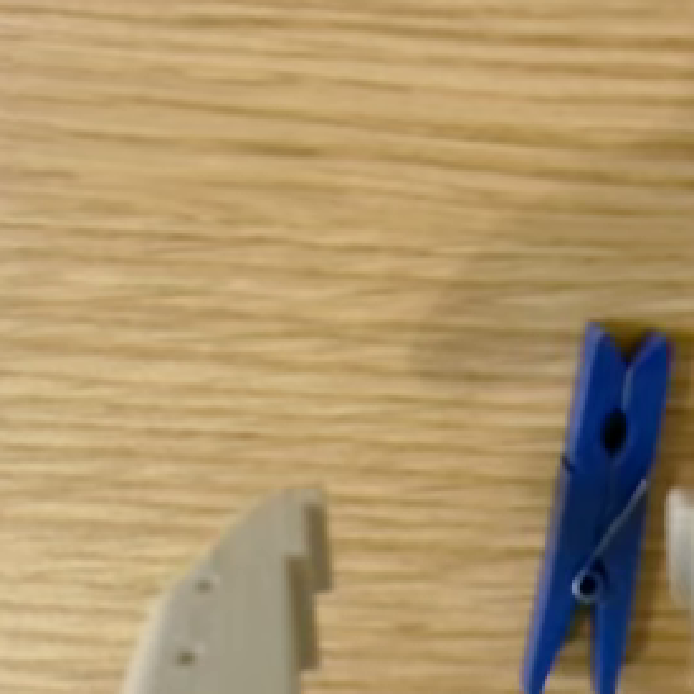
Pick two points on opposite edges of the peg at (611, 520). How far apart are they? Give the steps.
True size ≈ 1.1 cm
Opposite edges: (550, 509), (645, 526)
Size in pixels = √((645 - 550)² + (526 - 509)²) = 97 px
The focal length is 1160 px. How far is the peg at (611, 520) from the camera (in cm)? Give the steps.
Depth = focal length · true size / size in pixels = 1160 · 1.1 / 97 = 13.2 cm
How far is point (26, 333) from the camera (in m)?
0.13
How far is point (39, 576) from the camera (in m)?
0.14
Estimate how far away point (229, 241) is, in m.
0.13
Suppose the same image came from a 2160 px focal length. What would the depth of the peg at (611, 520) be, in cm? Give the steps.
Depth = focal length · true size / size in pixels = 2160 · 1.1 / 97 = 24.5 cm
